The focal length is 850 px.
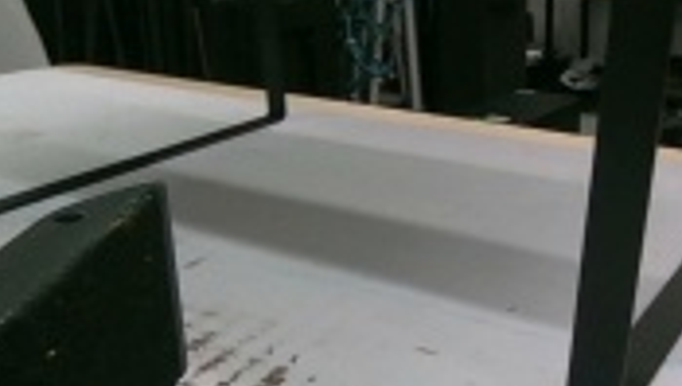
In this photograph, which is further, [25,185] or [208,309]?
[25,185]

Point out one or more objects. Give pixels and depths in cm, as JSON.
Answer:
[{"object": "stand", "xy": [629, 91], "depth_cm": 18.2}]

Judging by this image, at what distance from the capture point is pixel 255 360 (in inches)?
10.45

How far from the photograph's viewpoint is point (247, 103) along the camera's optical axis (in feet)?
1.92

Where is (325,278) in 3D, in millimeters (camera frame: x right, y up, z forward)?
(-4, -31, 317)

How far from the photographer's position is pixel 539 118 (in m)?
1.78

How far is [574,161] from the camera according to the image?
434 millimetres

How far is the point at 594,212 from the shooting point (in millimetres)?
196

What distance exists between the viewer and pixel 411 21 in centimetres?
252.8

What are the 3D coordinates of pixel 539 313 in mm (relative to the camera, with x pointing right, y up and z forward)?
(67, -41, 279)

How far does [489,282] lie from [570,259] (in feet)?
0.13

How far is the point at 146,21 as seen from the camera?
1.63 metres

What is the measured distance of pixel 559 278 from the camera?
0.995 feet

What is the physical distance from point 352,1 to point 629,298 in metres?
2.27

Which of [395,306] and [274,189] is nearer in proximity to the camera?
[395,306]

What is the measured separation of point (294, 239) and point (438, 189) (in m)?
0.08

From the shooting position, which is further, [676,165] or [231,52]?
[231,52]

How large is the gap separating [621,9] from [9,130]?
0.44 m
